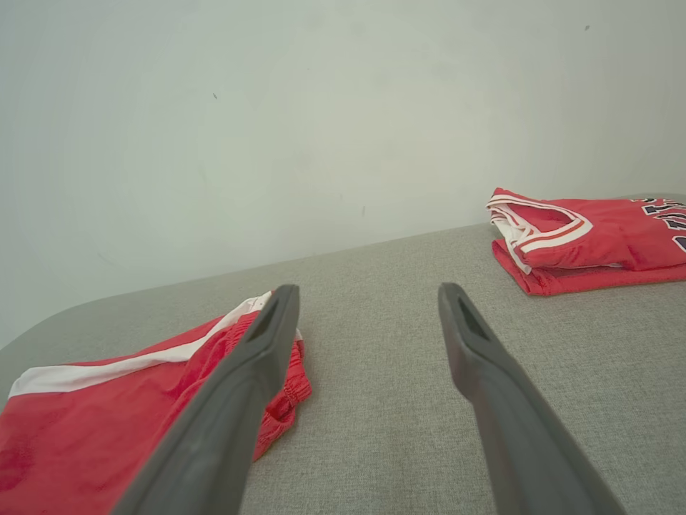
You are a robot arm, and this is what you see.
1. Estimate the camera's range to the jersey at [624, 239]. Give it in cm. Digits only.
26.0
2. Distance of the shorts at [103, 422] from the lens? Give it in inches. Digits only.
11.2
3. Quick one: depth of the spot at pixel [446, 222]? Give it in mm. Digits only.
585
